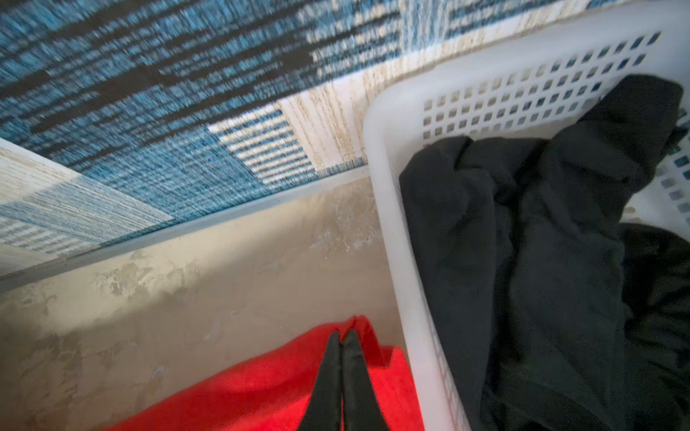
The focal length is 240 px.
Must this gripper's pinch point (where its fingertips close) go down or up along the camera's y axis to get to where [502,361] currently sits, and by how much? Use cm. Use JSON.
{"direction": "down", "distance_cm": 3.7}

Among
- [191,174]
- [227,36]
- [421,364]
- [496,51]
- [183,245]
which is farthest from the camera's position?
[183,245]

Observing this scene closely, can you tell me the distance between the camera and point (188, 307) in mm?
282

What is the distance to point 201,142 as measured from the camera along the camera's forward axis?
23.5 centimetres

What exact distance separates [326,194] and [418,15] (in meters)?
0.177

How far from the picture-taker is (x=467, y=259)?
162 millimetres

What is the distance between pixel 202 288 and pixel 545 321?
324 mm

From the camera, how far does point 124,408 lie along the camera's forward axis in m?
0.261

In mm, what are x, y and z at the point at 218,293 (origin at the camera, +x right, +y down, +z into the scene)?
(-141, 87, 279)

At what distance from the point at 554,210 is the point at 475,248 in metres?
0.072

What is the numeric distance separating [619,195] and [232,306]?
35.8 cm

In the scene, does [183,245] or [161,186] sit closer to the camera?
[161,186]

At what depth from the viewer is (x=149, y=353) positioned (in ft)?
0.900

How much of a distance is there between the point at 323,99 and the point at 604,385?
0.273m

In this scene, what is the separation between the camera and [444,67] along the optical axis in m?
0.184

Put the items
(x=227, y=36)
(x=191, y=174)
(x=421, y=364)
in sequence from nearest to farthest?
(x=421, y=364) < (x=227, y=36) < (x=191, y=174)

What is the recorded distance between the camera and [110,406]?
265 millimetres

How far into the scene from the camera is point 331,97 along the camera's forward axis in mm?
220

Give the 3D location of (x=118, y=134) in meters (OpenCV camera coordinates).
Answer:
(-0.192, -0.064, 0.209)

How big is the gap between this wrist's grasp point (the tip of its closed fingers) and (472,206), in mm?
132

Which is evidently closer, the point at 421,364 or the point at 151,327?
the point at 421,364

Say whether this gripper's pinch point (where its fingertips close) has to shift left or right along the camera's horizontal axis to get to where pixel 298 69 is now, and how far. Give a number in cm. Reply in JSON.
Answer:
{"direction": "left", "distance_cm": 3.2}

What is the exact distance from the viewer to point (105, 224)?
0.320 meters

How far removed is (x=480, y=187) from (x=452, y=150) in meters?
0.040

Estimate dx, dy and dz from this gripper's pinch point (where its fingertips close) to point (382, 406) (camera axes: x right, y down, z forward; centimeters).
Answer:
(2.8, 7.1, 6.8)

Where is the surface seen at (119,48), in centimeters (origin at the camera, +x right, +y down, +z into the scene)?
(-14.2, -9.9, 15.5)

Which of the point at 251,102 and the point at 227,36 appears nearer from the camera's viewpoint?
the point at 227,36
